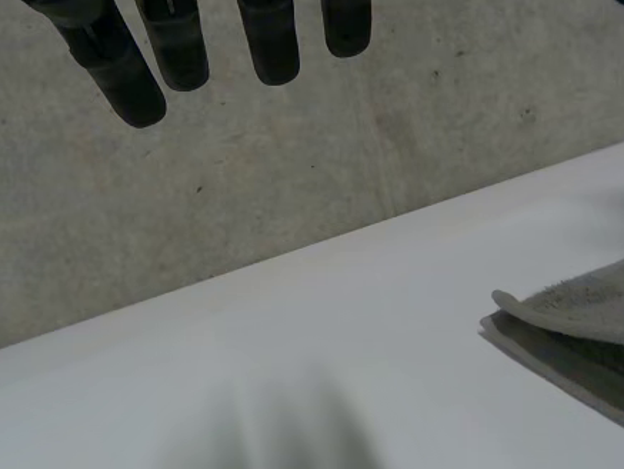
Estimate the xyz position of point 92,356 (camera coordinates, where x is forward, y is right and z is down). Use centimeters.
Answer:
(50.4, -19.2, 10.8)

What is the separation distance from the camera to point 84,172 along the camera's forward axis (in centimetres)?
61.3

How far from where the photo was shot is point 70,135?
60.5 cm

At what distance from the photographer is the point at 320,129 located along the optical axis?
2.150 ft

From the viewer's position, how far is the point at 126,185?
2.043 feet

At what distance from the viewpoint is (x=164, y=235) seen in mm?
639

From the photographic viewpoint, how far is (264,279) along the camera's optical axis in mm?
583

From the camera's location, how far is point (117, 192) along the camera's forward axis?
62.2 cm

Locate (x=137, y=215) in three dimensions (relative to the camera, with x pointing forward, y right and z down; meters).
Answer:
(0.629, -0.187, -0.020)

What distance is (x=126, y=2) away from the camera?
0.59m

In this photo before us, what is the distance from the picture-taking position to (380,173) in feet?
2.22

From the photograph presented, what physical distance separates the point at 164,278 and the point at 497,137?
44.0cm

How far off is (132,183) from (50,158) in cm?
8.1

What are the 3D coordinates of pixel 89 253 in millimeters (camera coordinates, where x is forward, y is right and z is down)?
(626, -238, 22)

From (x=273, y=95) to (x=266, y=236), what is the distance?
0.522 feet

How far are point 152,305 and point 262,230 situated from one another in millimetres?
146

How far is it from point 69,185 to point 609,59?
678 millimetres

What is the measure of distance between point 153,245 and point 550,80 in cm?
52.9
